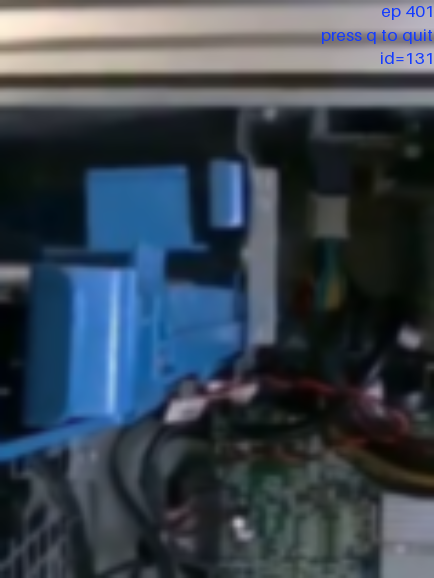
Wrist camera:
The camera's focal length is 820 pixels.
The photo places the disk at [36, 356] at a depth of 10.2 cm.
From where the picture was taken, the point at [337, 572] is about 34.0 cm away.
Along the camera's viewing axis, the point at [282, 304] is 29.4 cm out.
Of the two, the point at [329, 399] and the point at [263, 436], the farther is the point at [263, 436].
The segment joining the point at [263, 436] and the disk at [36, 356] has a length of 24.6 cm.
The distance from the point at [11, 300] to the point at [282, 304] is 19.3 cm.
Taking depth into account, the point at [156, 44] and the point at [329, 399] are 18.3 cm apart.
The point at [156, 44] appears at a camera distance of 36.0 cm.
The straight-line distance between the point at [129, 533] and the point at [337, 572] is 9.0 cm.
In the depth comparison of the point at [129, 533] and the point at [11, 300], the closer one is the point at [11, 300].
